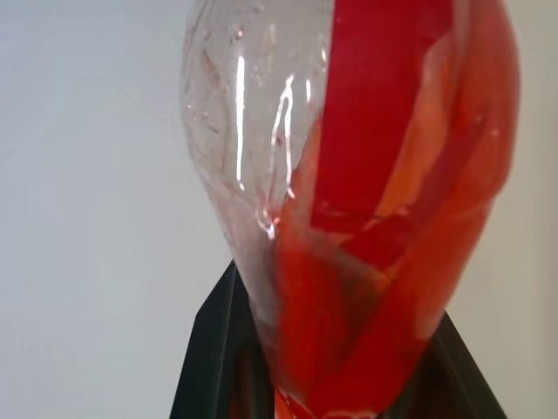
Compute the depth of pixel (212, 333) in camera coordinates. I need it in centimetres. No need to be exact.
6
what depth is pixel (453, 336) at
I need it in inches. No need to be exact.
3
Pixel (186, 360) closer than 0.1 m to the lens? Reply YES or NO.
YES
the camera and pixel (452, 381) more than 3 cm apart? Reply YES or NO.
YES
